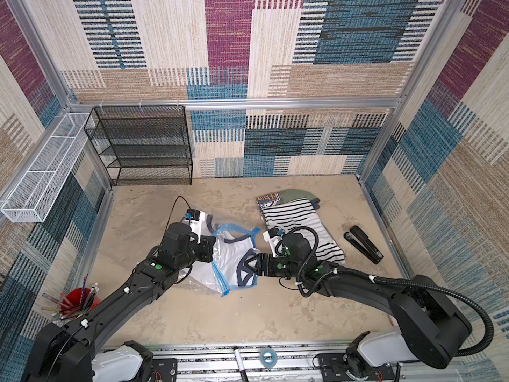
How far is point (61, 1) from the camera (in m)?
0.72
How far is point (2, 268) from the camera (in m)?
0.67
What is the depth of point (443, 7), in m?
0.76
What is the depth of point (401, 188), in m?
1.00
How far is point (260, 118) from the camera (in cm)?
103.7
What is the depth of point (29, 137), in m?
0.78
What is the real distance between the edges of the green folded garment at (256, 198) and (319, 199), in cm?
26.5
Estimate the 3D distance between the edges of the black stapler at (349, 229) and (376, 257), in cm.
12.7
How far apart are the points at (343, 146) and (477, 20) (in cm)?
52.9
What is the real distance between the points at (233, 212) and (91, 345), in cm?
76.1
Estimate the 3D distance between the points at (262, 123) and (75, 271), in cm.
91.8
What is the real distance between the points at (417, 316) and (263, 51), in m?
0.80
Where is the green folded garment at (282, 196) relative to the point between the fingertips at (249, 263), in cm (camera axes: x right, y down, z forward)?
16.2, -22.6, 25.9
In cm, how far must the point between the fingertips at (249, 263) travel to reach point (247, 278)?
5.2
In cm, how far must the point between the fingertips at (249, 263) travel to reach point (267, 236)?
11.3
